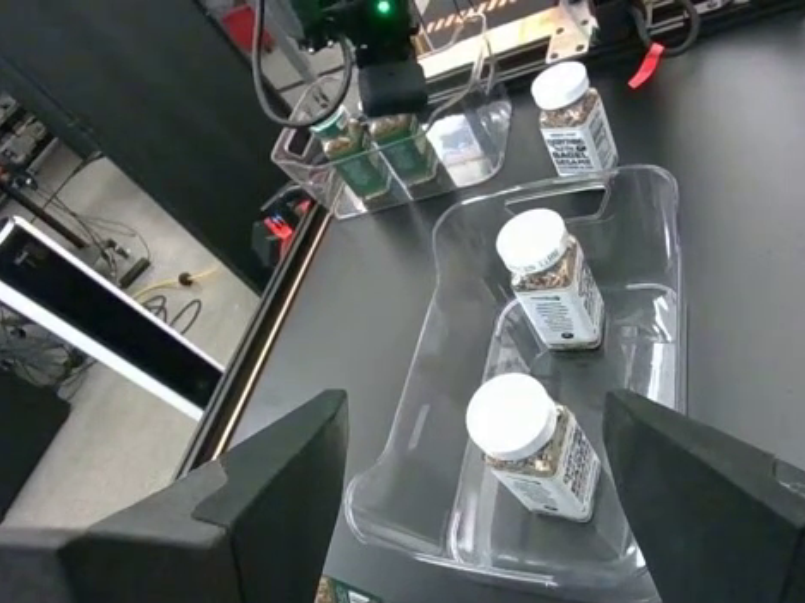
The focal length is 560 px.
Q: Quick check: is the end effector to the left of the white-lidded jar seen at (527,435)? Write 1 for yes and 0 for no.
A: 1
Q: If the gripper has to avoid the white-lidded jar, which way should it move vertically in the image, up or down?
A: up
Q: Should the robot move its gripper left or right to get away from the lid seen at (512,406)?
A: left
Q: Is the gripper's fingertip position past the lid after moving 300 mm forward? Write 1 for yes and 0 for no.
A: 1
